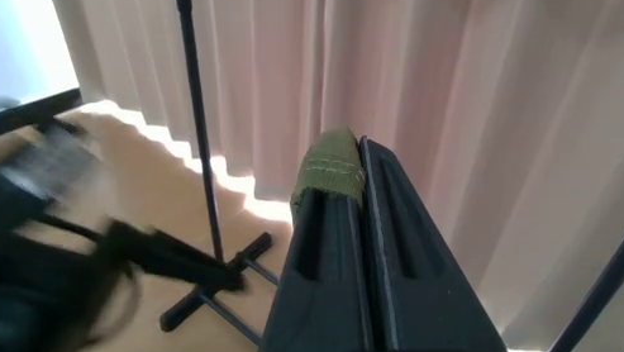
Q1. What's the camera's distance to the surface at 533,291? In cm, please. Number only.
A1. 92.7

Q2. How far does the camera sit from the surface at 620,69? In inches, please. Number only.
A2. 23.8

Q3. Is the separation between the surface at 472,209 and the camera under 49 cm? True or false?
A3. false

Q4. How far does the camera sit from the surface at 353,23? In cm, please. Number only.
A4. 78.5

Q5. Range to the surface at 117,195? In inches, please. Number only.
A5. 53.2

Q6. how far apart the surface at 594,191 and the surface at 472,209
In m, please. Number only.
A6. 0.233

